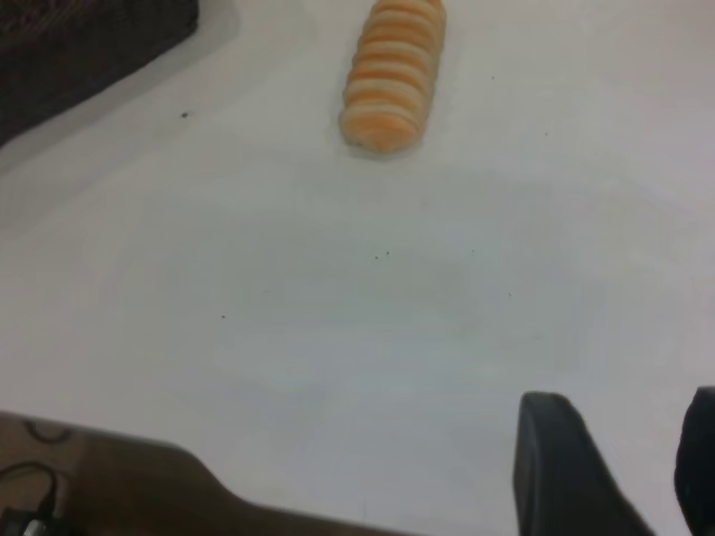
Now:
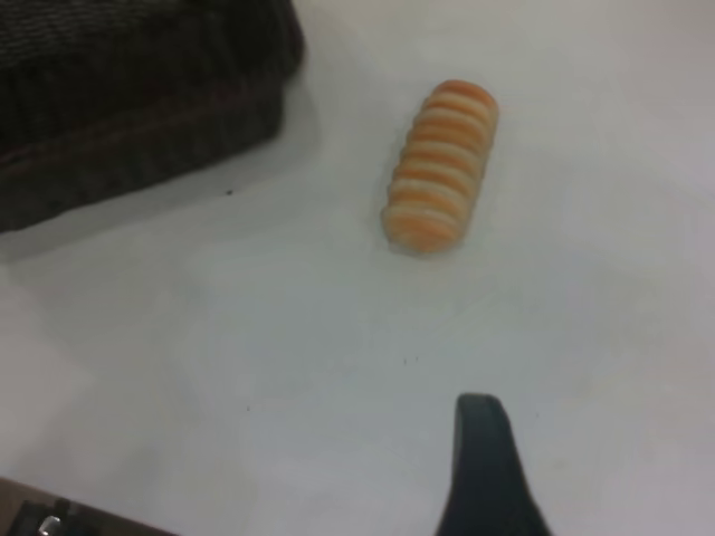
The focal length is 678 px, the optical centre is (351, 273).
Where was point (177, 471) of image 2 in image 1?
[155, 379]
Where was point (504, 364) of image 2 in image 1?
[473, 251]
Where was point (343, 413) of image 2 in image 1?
[319, 310]
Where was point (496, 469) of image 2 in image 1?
on the gripper
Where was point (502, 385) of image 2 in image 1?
[472, 270]
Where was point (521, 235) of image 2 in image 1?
[478, 131]
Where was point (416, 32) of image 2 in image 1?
out of view
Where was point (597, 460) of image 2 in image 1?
[570, 329]
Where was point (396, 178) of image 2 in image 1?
[350, 81]
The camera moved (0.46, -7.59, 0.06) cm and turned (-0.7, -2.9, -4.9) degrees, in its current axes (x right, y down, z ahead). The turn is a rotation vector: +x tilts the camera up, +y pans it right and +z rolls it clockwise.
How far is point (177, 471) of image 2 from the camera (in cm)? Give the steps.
Same point in image 1: (155, 379)
Lens distortion: small
Without the rotation = (155, 379) rotated by (0.7, 2.9, 4.9) degrees = (184, 354)
Disparity in y = 354 − 471 = -117 px
Pixels from centre = 354 − 273 = 81 px
Depth = (focal length × move down − pixels from centre × move ahead) / disparity = (678 × (-7.59) − 81 × 0.06) / (-117) = (-5146.02 − 4.86) / (-117) = -5150.88 / (-117) = 44.0 cm
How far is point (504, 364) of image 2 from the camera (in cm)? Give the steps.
Same point in image 1: (473, 251)
Lens distortion: small
Without the rotation = (473, 251) rotated by (0.7, 2.9, 4.9) degrees = (511, 255)
Disparity in y = 255 − 364 = -109 px
Pixels from centre = 255 − 273 = -18 px
Depth = (focal length × move down − pixels from centre × move ahead) / disparity = (678 × (-7.59) − (-18) × 0.06) / (-109) = (-5146.02 − (-1.08)) / (-109) = -5144.94 / (-109) = 47.2 cm
